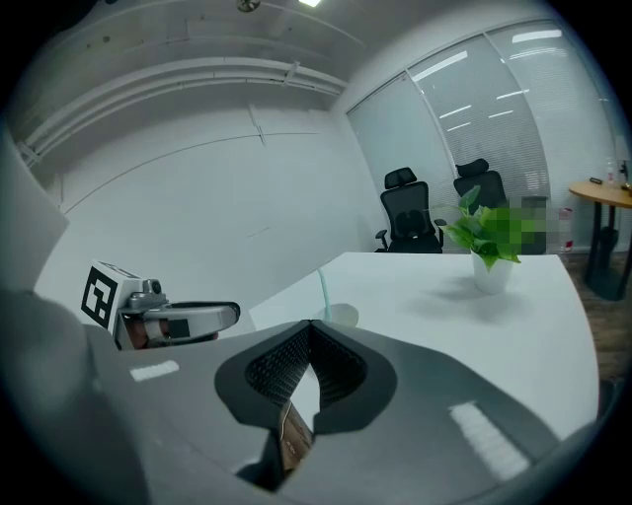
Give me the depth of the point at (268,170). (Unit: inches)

58.5 inches

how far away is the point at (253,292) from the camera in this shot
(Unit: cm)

139.3 centimeters

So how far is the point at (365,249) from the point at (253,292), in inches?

66.4 inches

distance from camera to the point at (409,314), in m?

0.280 meters

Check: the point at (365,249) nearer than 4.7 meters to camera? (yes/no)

yes

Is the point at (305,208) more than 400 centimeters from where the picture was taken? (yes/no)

no

